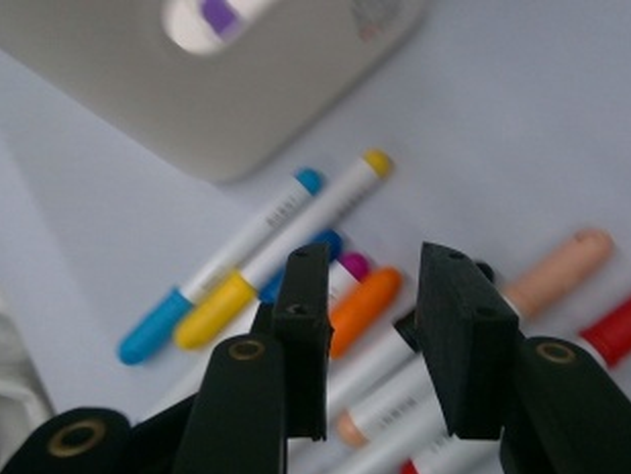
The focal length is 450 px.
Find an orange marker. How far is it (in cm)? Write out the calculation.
Pixel: (358, 309)
Edges: (345, 296), (372, 322)
Size in pixels = √((372 - 345)² + (322 - 296)²) = 37 px
Physical size ≈ 1.6 cm
Distance = focal length × physical size / size in pixels = 450 × 1.6 / 37 = 19.5 cm
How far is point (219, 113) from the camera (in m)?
0.19
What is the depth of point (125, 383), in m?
0.23
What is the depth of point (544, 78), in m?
0.21
